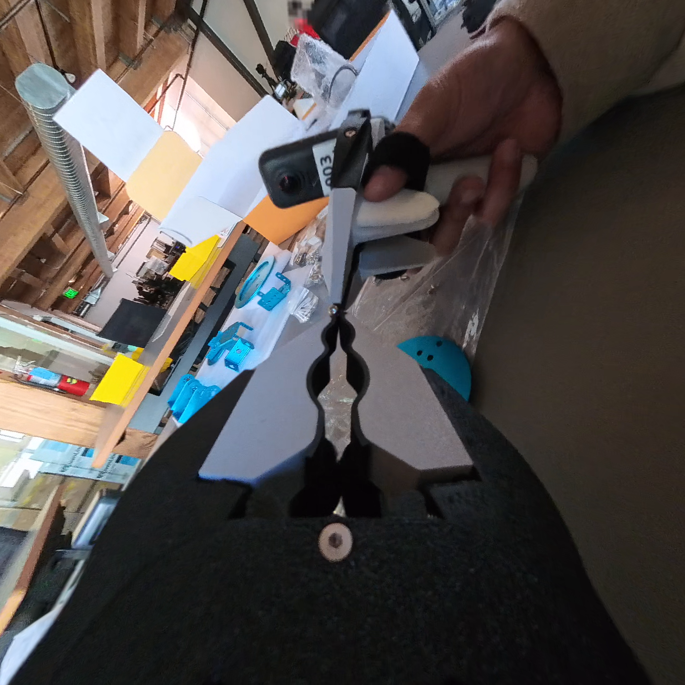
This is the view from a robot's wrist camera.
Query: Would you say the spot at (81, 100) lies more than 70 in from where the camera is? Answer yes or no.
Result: no
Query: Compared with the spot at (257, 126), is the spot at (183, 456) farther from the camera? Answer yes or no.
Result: no
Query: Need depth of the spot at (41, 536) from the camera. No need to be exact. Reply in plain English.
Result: 46 in from the camera.
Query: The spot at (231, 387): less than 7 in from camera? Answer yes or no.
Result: yes
